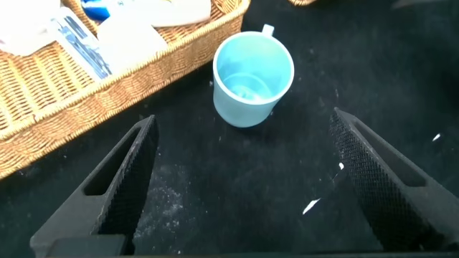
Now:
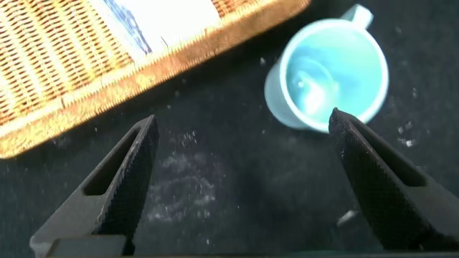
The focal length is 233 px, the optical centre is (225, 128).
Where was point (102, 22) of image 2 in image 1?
[74, 68]
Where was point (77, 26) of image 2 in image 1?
[52, 72]
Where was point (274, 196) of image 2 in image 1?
[239, 196]
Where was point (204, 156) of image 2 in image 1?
[169, 167]
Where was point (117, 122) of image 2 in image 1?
[86, 147]
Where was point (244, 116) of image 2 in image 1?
[201, 128]
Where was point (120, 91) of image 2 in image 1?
[88, 114]
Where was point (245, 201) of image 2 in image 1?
[212, 205]
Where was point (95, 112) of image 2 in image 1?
[65, 139]
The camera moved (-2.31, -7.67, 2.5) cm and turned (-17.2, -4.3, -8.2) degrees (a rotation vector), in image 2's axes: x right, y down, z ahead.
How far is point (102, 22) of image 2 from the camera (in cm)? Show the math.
In image 1: (74, 68)
Lens distortion: small
Corrected for the turn = (74, 68) rotated by (17.2, 4.3, 8.2) degrees = (94, -34)
Shift in y = -34 − 22 = -56 px
Pixels from centre = -34 − 128 = -162 px
Depth = (focal length × move down − pixels from centre × move ahead) ÷ shift = (233 × (-7.67) − (-162) × 2.5) ÷ (-56) = (-1787.11 − (-405)) ÷ (-56) = -1382.11 ÷ (-56) = 24.7 cm
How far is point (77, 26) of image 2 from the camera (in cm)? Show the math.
In image 1: (52, 72)
Lens distortion: small
Corrected for the turn = (52, 72) rotated by (17.2, 4.3, 8.2) degrees = (71, -31)
Shift in y = -31 − 26 = -57 px
Pixels from centre = -31 − 128 = -159 px
Depth = (focal length × move down − pixels from centre × move ahead) ÷ shift = (233 × (-7.67) − (-159) × 2.5) ÷ (-57) = (-1787.11 − (-397.5)) ÷ (-57) = -1389.61 ÷ (-57) = 24.4 cm
